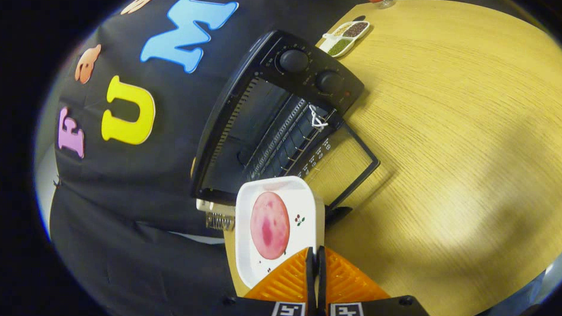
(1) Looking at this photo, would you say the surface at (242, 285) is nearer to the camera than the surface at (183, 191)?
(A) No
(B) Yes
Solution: (B) Yes
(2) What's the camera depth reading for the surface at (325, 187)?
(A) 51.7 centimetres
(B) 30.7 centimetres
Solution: (B) 30.7 centimetres
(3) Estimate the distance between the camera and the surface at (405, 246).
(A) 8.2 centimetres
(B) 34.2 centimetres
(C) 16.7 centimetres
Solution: (C) 16.7 centimetres
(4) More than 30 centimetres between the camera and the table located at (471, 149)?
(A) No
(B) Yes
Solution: (A) No
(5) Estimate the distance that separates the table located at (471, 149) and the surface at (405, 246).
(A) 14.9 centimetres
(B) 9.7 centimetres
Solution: (A) 14.9 centimetres
